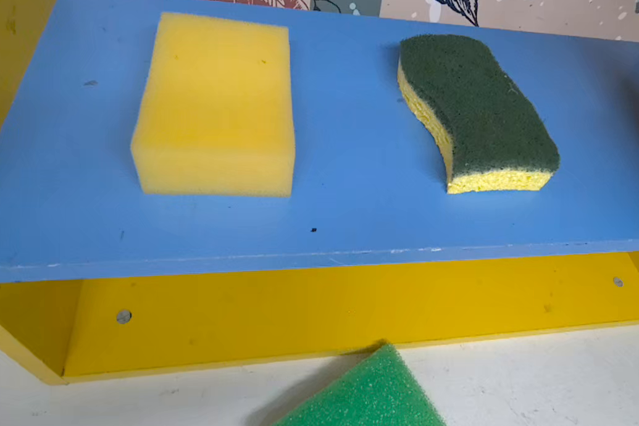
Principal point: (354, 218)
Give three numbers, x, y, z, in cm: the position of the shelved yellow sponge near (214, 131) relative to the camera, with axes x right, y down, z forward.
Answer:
-6.4, -3.5, 19.1
